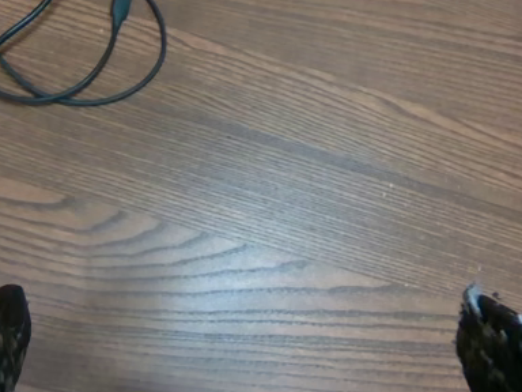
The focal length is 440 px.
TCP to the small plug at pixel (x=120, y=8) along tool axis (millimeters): 315
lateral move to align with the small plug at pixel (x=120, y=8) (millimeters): 109 to the left
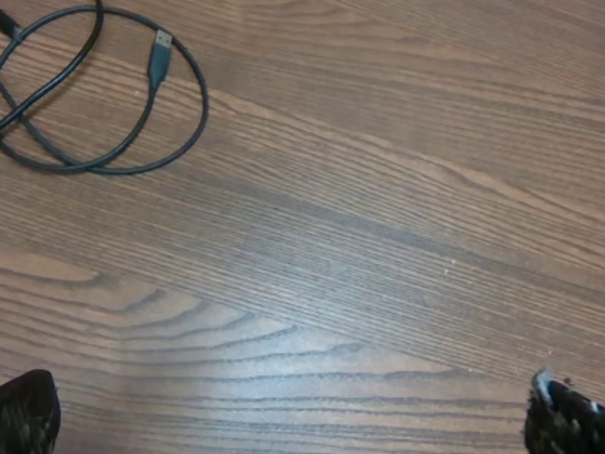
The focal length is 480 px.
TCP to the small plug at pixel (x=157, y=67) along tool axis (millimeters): 316
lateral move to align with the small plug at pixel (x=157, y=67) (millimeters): 109 to the left
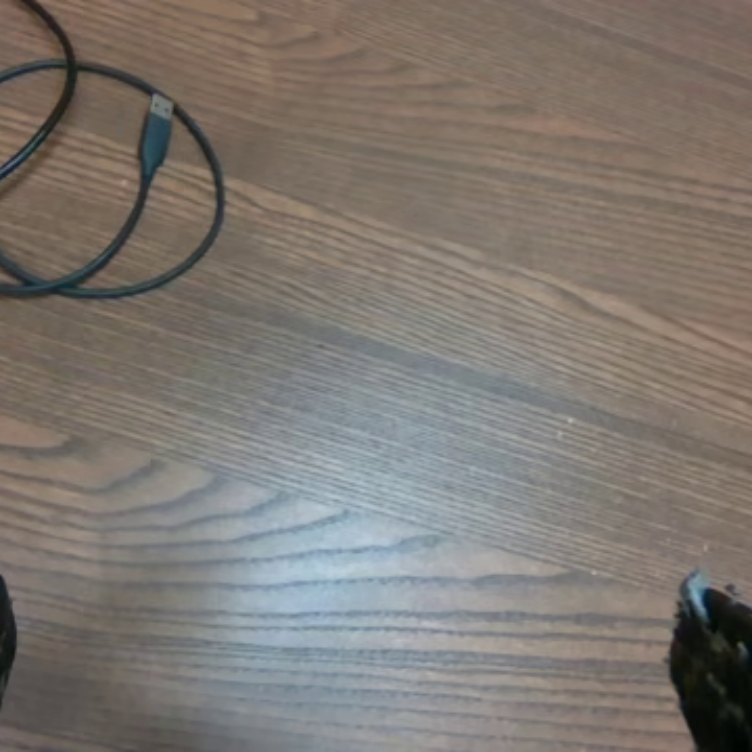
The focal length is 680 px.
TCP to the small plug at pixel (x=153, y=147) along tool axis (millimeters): 316
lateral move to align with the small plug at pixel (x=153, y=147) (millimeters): 109 to the left
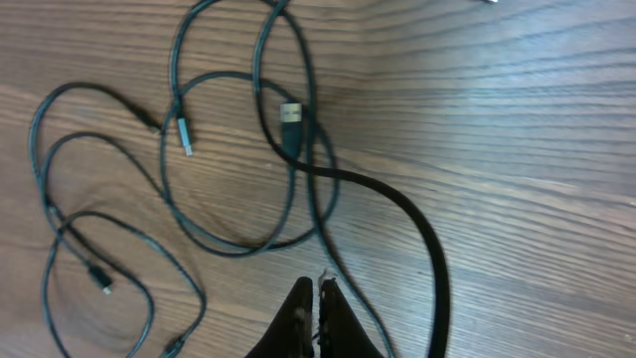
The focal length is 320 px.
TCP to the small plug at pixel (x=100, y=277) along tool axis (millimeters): 178
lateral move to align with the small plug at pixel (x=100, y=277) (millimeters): 222 to the left
